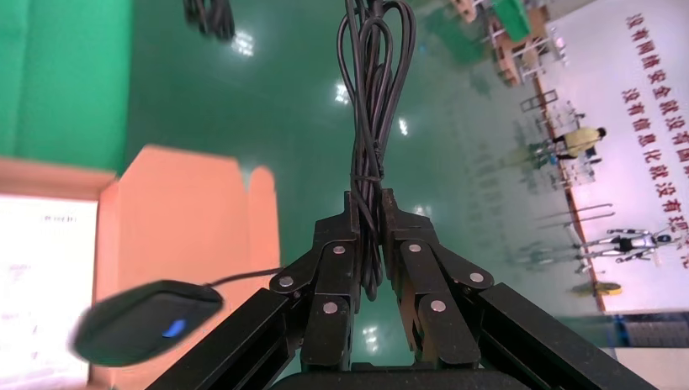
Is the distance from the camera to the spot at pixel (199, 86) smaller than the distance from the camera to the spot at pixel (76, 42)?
nope

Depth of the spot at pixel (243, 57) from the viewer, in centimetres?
74.0

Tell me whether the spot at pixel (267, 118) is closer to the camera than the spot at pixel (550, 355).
nope

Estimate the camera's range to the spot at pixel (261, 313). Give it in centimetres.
8.8

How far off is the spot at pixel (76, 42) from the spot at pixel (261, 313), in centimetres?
58.0

